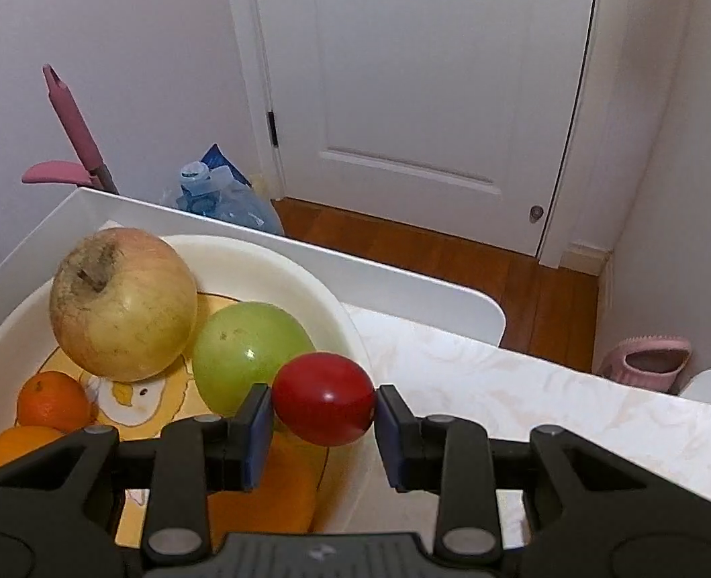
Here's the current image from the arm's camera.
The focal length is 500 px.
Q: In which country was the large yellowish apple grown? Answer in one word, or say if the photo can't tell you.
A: Unknown
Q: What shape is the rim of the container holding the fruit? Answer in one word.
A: Round
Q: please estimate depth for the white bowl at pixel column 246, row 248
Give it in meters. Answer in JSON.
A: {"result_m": 0.229}
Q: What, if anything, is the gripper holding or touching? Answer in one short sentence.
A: The gripper is holding a small, shiny red tomato between its fingers.
